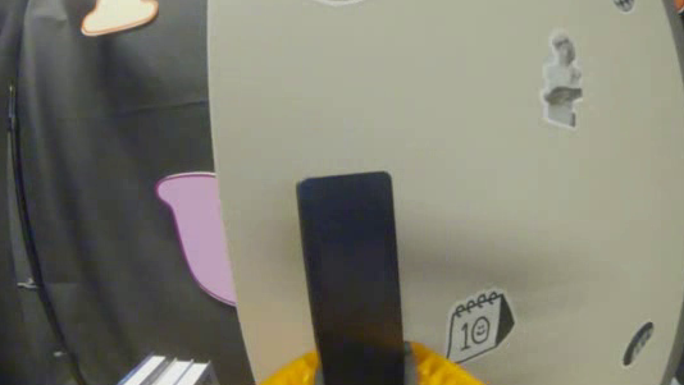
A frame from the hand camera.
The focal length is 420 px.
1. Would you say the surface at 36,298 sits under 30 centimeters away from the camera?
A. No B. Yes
A.
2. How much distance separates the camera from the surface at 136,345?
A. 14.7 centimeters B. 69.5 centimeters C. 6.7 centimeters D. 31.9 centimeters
B.
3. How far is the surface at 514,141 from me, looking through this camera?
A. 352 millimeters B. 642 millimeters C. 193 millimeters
C.
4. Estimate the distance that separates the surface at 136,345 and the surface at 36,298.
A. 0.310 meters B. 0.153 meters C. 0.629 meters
A.
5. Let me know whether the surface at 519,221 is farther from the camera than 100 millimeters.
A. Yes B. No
A.
